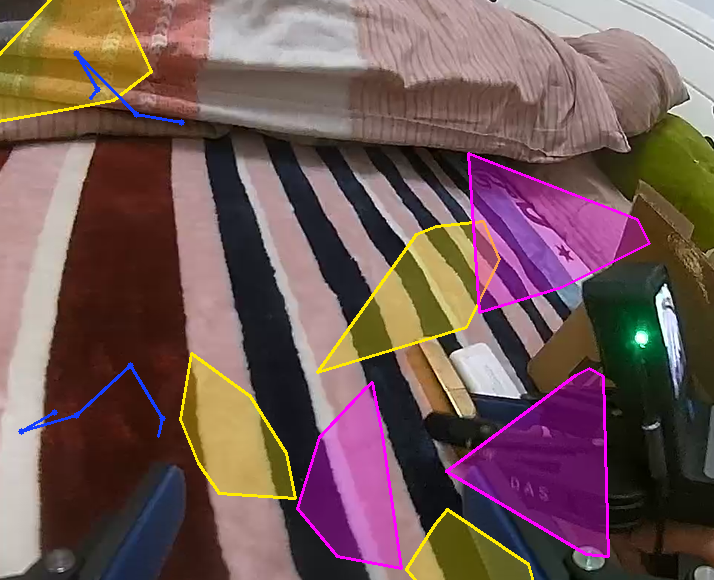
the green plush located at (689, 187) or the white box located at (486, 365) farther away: the green plush
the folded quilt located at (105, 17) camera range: 31.0 centimetres
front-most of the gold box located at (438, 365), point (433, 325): the gold box located at (438, 365)
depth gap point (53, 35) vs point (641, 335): 13.2 centimetres
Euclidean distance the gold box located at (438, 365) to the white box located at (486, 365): 4.0 centimetres
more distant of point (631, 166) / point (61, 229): point (631, 166)
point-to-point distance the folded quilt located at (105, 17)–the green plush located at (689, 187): 87.9 centimetres
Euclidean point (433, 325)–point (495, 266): 15.9 centimetres
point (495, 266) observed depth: 46.1 centimetres
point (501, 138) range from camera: 57.3 centimetres
